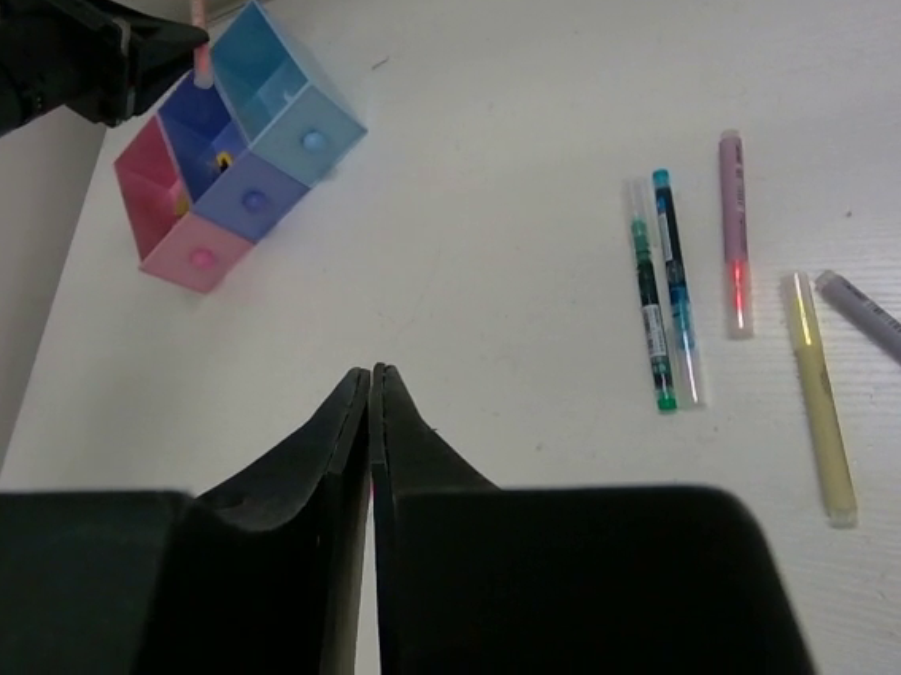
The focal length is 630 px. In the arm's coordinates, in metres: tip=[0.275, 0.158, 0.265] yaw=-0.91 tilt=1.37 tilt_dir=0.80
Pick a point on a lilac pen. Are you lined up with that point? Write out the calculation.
Lilac pen: at (866, 310)
Where the gripper would land, going straight down: (650, 499)
Error right in the picture ~ 0.115 m
Error up in the picture ~ 0.074 m
Picture right, in the arm's axes = (cos(yaw), sin(yaw)) = (cos(-0.91), sin(-0.91)) = (0.614, -0.790)
Picture up, in the arm's axes = (-sin(yaw), cos(yaw)) = (0.790, 0.614)
Move = error right * picture right + error up * picture up = 0.115 * (0.614, -0.790) + 0.074 * (0.790, 0.614) = (0.129, -0.045) m
Goal = tip + move = (0.275, 0.158) + (0.129, -0.045) = (0.404, 0.113) m
Distance to move = sqrt(0.129**2 + (-0.045)**2) = 0.137 m
Lined up (within 0.02 m)? 0.137 >= 0.02, so no
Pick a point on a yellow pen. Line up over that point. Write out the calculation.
Yellow pen: at (817, 399)
Where the gripper would land, going straight down: (650, 499)
Error right in the picture ~ 0.085 m
Error up in the picture ~ 0.036 m
Picture right, in the arm's axes = (cos(yaw), sin(yaw)) = (cos(-0.91), sin(-0.91)) = (0.614, -0.790)
Picture up, in the arm's axes = (-sin(yaw), cos(yaw)) = (0.790, 0.614)
Move = error right * picture right + error up * picture up = 0.085 * (0.614, -0.790) + 0.036 * (0.790, 0.614) = (0.081, -0.045) m
Goal = tip + move = (0.275, 0.158) + (0.081, -0.045) = (0.356, 0.113) m
Distance to move = sqrt(0.081**2 + (-0.045)**2) = 0.093 m
Lined up already (within 0.02 m)? 0.093 >= 0.02, so no
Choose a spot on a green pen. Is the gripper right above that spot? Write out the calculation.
Green pen: at (650, 320)
Where the gripper would land, going straight down: (650, 499)
Error right in the picture ~ 0.020 m
Error up in the picture ~ 0.094 m
Picture right, in the arm's axes = (cos(yaw), sin(yaw)) = (cos(-0.91), sin(-0.91)) = (0.614, -0.790)
Picture up, in the arm's axes = (-sin(yaw), cos(yaw)) = (0.790, 0.614)
Move = error right * picture right + error up * picture up = 0.020 * (0.614, -0.790) + 0.094 * (0.790, 0.614) = (0.087, 0.042) m
Goal = tip + move = (0.275, 0.158) + (0.087, 0.042) = (0.362, 0.200) m
Distance to move = sqrt(0.087**2 + 0.042**2) = 0.097 m
Lined up (within 0.02 m)? 0.097 >= 0.02, so no
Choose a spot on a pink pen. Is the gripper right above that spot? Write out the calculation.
Pink pen: at (736, 231)
Where the gripper would land, going straight down: (650, 499)
Error right in the picture ~ 0.073 m
Error up in the picture ~ 0.131 m
Picture right, in the arm's axes = (cos(yaw), sin(yaw)) = (cos(-0.91), sin(-0.91)) = (0.614, -0.790)
Picture up, in the arm's axes = (-sin(yaw), cos(yaw)) = (0.790, 0.614)
Move = error right * picture right + error up * picture up = 0.073 * (0.614, -0.790) + 0.131 * (0.790, 0.614) = (0.148, 0.023) m
Goal = tip + move = (0.275, 0.158) + (0.148, 0.023) = (0.423, 0.181) m
Distance to move = sqrt(0.148**2 + 0.023**2) = 0.150 m
Lined up (within 0.02 m)? 0.150 >= 0.02, so no
